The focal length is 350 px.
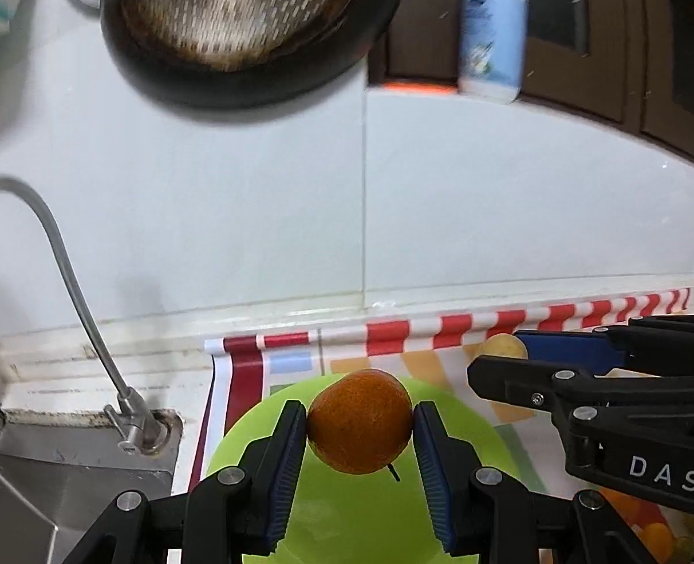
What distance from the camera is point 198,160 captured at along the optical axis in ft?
0.84

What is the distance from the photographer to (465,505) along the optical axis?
0.06 m

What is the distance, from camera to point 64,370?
30.6 centimetres

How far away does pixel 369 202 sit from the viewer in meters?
0.29

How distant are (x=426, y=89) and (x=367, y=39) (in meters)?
0.07

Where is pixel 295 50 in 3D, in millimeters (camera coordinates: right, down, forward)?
(-35, -155, 195)

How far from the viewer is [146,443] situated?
10.19 inches

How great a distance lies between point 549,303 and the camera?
353mm

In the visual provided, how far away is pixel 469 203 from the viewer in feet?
1.00

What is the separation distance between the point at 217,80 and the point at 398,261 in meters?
0.22

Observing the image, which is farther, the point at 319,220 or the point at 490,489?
the point at 319,220

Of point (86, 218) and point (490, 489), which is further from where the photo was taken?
point (86, 218)

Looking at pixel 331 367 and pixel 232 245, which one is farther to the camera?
pixel 331 367

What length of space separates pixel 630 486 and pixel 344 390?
9.2 centimetres

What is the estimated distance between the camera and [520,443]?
242mm

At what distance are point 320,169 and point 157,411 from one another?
10.46 inches

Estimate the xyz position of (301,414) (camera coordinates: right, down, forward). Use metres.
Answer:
(-0.015, 0.043, 0.108)

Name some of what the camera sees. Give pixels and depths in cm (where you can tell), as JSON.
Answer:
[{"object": "sink", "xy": [20, 505]}, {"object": "pan", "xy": [249, 18]}, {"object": "kiwi", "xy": [501, 346], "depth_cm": 14.5}, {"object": "curved tap", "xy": [59, 252], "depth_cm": 17.2}]
